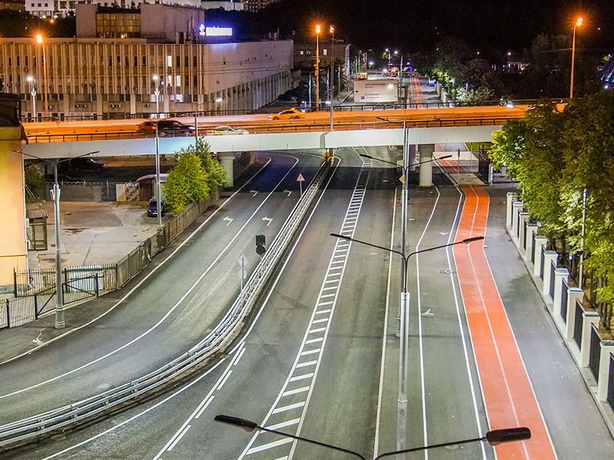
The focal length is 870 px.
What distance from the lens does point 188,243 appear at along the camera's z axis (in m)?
49.6

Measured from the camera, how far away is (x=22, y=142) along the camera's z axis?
49.3 metres

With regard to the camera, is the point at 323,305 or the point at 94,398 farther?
the point at 323,305

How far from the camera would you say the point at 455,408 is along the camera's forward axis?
91.6 feet

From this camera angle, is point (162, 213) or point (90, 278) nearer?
point (90, 278)

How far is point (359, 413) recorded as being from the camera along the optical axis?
91.5ft

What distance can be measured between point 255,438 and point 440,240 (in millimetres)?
26024

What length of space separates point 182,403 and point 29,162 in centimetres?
3812

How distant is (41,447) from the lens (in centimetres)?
2577

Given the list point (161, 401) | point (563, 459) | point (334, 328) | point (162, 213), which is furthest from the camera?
point (162, 213)

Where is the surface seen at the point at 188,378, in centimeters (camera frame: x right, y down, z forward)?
(-423, 530, 3103)

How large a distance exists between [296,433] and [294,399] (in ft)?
7.96

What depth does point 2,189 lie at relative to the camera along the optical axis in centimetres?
4204

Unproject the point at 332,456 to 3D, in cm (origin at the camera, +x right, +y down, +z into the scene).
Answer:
(75, 654, 2519)

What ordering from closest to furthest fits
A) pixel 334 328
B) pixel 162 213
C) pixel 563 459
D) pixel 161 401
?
pixel 563 459 < pixel 161 401 < pixel 334 328 < pixel 162 213

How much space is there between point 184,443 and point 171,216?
107ft

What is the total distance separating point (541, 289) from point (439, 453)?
17014 mm

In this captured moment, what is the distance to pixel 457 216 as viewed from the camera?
183ft

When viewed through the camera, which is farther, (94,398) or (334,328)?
(334,328)

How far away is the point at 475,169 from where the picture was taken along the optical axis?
73875mm

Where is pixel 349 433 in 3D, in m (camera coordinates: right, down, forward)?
(1.28, 6.17, 26.45)

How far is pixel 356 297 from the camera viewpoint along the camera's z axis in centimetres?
4004

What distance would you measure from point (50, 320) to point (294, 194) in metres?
28.8
